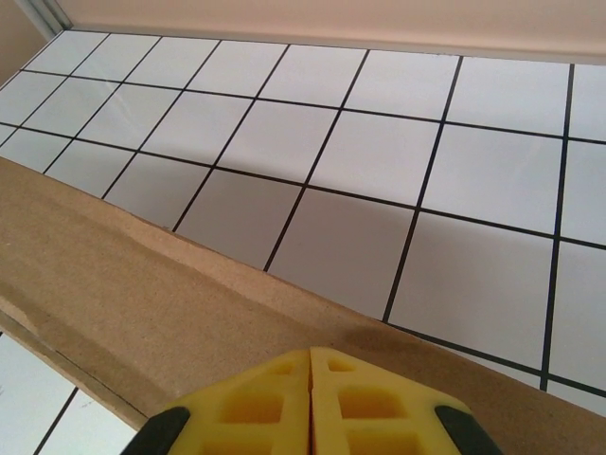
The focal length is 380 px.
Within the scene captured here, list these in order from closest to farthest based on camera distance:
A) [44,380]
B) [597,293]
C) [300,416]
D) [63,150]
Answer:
[300,416] < [597,293] < [44,380] < [63,150]

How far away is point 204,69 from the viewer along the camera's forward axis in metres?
0.460

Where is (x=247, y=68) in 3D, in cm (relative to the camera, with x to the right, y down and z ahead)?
(-6.6, -19.4, 44.5)

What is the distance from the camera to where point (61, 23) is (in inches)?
24.55

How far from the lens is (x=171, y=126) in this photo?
1.365 ft

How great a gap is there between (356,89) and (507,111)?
5.74 inches

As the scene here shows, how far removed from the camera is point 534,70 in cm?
35.7

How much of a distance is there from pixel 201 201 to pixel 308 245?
0.117 meters

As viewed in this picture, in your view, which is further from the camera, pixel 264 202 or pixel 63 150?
pixel 63 150

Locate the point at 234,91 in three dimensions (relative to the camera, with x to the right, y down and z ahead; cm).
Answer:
(-7.8, -16.0, 42.7)

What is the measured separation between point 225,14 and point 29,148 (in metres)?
0.300

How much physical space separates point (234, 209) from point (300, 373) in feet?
0.897

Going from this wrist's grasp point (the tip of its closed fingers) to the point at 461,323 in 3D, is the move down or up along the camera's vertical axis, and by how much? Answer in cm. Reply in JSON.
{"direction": "down", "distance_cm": 2.8}

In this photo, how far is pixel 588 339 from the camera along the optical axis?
0.758 ft

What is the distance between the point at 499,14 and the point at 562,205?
0.723 feet

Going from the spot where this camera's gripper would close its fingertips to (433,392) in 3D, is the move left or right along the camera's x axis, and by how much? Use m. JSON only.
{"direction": "right", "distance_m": 0.022}

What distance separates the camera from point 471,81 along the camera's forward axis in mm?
365

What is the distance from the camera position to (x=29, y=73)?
0.539m

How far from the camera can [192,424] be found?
0.060m

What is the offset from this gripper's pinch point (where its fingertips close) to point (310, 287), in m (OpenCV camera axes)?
(0.004, 0.008, 0.192)

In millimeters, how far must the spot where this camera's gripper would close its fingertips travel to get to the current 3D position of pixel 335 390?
24

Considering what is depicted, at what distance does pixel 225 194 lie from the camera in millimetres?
349

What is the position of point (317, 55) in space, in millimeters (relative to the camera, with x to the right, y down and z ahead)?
(17, -204, 432)

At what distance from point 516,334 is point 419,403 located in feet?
0.708

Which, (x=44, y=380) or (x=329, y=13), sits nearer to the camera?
(x=44, y=380)

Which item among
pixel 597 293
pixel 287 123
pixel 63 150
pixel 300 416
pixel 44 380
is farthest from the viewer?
pixel 63 150

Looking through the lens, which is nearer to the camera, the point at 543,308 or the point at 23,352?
the point at 543,308
